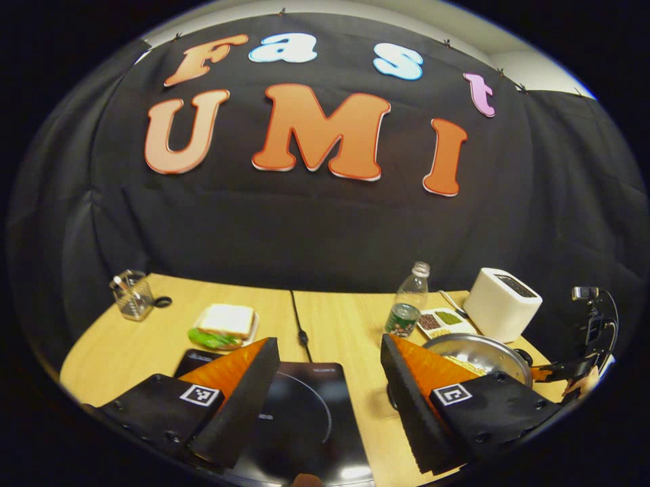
Question: The surface at (x=382, y=109) closer than 300 mm to the lens?
Answer: no

Question: For this image, determine the depth of the surface at (x=213, y=307). I need it in mm.
Answer: About 417 mm from the camera.

Question: For this photo, is the surface at (x=206, y=343) or the surface at (x=333, y=256) closer to the camera?
Answer: The surface at (x=206, y=343).

Question: what depth is the surface at (x=489, y=210) at
I need it in mm.
Answer: Roughly 671 mm from the viewpoint.

Question: Give me the depth of the surface at (x=311, y=134). I need it in mm.
Answer: 514 mm, roughly.

Question: How far apart, point to point, are the surface at (x=206, y=343) and the surface at (x=213, y=307)? I need it in mm.
Answer: Around 110 mm.

